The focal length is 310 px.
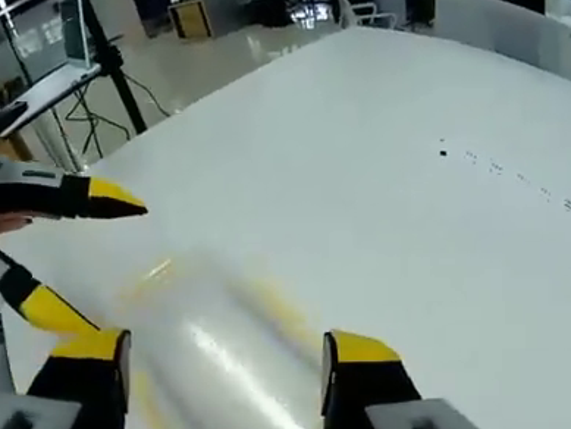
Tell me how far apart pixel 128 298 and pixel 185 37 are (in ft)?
17.01

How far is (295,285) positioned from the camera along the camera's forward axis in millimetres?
282

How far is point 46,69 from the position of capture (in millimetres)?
3669

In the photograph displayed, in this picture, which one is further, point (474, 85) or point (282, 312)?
point (474, 85)

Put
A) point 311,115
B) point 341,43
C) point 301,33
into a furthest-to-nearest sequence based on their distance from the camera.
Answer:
point 301,33 > point 341,43 > point 311,115

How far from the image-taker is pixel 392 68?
1.984ft

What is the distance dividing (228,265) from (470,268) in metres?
0.25

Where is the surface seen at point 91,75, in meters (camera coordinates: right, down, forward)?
(-0.404, -0.295, 0.514)

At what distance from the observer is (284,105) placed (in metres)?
0.54

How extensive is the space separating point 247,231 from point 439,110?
383mm

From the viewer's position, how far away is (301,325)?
254mm

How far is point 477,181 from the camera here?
1.115 feet

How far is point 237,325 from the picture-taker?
25.9cm

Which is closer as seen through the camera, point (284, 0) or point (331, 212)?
point (331, 212)

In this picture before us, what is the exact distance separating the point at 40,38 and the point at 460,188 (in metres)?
5.99

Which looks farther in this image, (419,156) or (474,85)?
(474,85)

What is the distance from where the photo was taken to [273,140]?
0.46 metres

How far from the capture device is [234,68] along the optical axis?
2718mm

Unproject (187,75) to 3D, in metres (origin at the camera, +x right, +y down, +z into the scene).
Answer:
(-0.970, -1.419, 2.813)

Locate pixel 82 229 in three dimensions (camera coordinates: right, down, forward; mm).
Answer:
(-282, 28, 368)

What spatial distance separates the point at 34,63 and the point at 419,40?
225.12 inches

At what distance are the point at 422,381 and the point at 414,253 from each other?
0.13 m

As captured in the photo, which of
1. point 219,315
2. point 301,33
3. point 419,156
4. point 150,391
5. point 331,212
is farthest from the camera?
point 301,33
